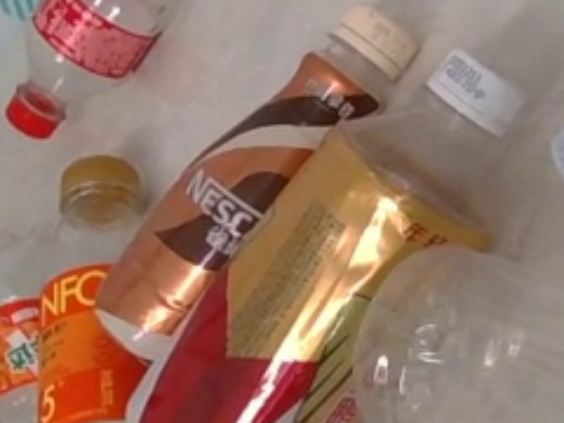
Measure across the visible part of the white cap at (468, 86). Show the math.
Real size ~ 2.9 cm
Edge pixels: (440, 67), (513, 118)
Size in the image = sqrt((513 - 440)**2 + (118 - 67)**2) = 89 px
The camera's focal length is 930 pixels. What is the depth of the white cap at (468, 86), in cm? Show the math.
Depth = focal length * real size / size in the image = 930 * 2.9 / 89 = 30.3 cm
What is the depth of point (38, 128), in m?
0.53
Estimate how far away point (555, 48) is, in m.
0.33
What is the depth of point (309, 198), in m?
0.30
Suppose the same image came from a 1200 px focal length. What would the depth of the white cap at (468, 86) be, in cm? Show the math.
Depth = focal length * real size / size in the image = 1200 * 2.9 / 89 = 39.1 cm
